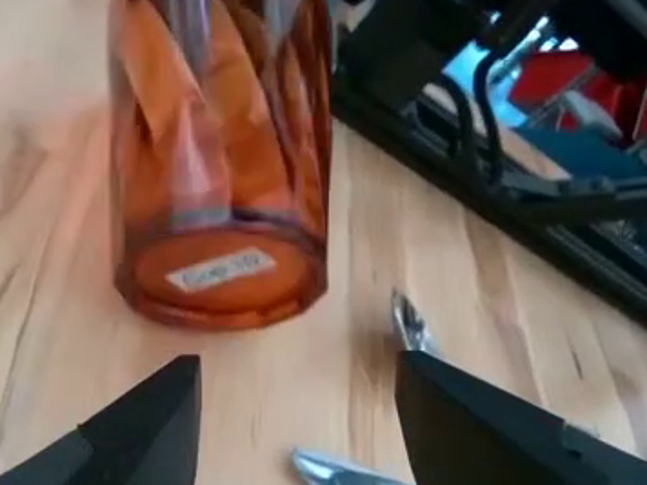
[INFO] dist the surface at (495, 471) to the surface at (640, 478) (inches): 0.6
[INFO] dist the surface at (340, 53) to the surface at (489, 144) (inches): 4.6
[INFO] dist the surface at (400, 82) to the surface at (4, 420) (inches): 11.3
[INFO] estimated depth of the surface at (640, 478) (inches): 2.5
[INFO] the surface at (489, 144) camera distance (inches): 16.1
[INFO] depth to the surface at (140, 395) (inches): 3.1
